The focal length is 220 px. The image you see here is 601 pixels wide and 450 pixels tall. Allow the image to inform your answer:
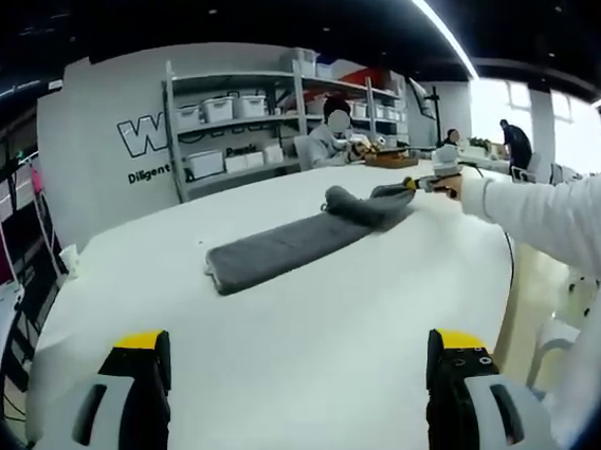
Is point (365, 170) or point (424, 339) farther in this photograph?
point (365, 170)

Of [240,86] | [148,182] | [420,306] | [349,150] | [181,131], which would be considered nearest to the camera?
[420,306]

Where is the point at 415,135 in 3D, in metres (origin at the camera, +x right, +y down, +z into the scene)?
(2.977, -2.352, 4.964)

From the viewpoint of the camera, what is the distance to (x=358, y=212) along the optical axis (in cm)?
52.4

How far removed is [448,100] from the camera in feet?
14.73

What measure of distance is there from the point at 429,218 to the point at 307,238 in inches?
13.43

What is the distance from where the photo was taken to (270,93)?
2791 millimetres

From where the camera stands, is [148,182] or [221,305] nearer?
[221,305]

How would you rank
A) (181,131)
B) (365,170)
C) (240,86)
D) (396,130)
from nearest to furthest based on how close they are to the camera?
(365,170) → (181,131) → (240,86) → (396,130)

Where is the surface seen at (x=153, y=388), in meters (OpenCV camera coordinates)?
(-0.059, 0.064, 0.057)

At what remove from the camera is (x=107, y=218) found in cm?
184.8

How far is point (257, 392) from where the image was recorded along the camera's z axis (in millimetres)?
174

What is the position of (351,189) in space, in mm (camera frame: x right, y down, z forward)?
(202, -141, 866)

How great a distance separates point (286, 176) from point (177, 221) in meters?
0.72

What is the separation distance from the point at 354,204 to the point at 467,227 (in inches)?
12.07

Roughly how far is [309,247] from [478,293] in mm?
318

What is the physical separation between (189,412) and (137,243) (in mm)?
622

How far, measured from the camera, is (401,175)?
1.08 meters

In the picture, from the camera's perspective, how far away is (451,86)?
4.21 m

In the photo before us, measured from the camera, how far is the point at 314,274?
366 millimetres

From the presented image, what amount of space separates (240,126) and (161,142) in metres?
1.06

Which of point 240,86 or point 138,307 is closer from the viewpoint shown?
point 138,307

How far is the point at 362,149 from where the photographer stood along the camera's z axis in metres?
1.47
